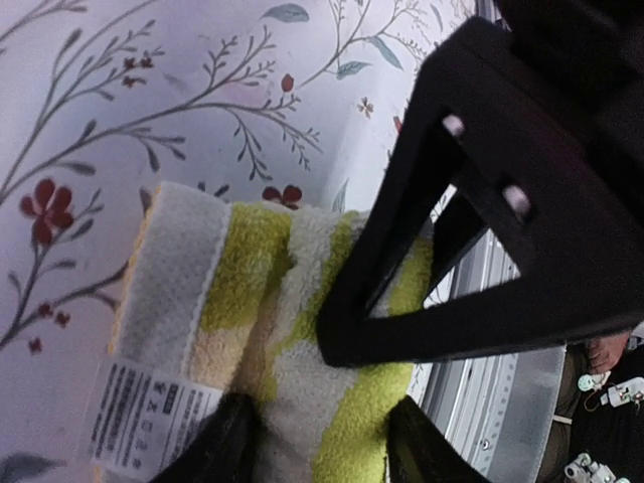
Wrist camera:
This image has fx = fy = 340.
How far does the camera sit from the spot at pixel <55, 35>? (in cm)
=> 6.5 cm.
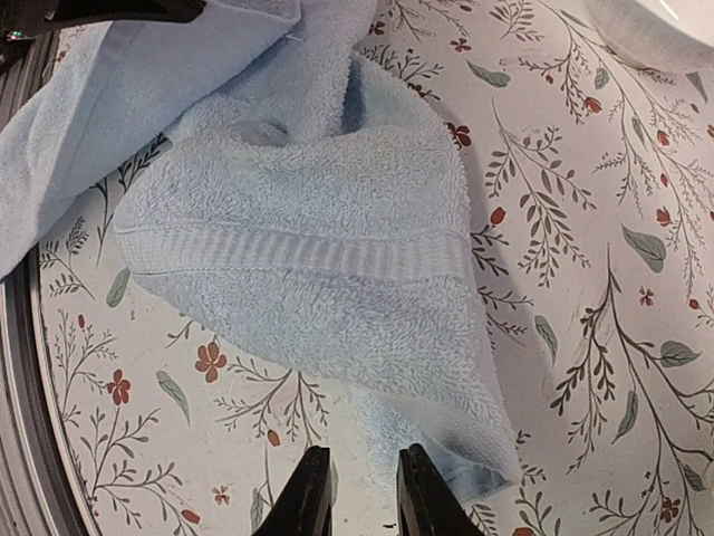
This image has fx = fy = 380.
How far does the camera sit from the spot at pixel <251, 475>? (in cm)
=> 15.9 cm.
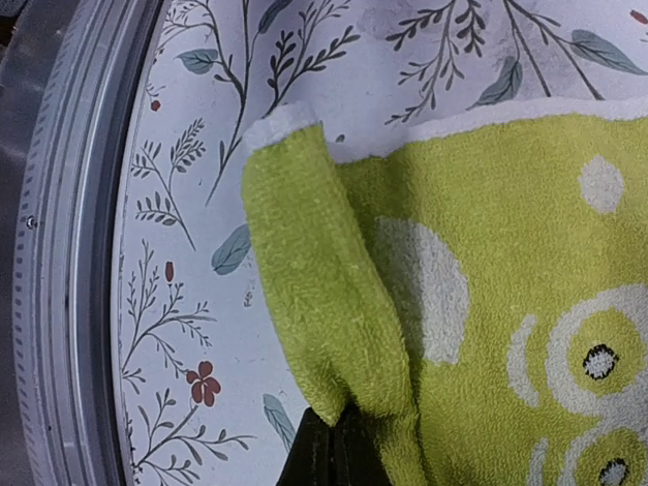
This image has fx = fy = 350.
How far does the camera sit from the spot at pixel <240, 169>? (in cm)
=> 13.1 cm.
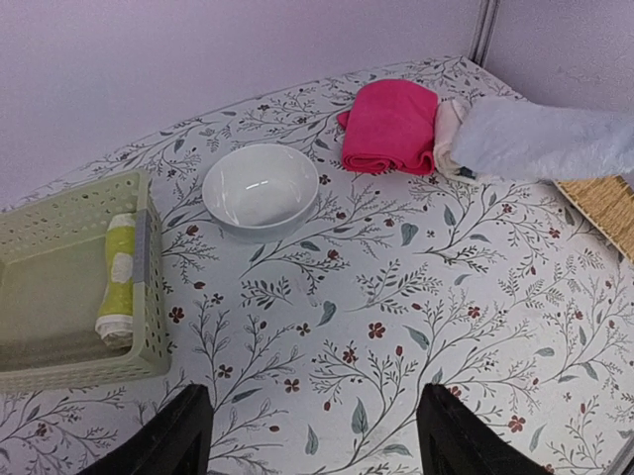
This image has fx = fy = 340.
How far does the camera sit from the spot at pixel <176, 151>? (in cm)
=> 46.0 cm.
